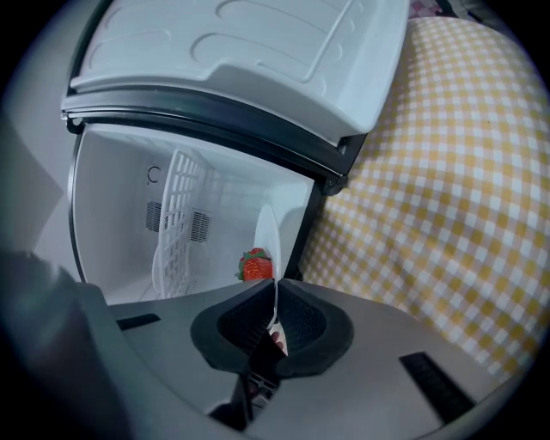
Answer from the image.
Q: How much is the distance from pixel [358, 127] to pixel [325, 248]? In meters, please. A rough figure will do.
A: Around 0.18 m, point to point.
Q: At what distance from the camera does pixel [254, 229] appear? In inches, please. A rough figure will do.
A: Estimated at 16 in.
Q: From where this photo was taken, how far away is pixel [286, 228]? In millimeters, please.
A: 235 mm, roughly.
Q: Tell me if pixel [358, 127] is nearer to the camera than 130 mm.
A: Yes.
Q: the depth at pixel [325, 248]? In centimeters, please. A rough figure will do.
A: The depth is 21 cm.
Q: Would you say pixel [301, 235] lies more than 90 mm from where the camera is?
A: Yes.
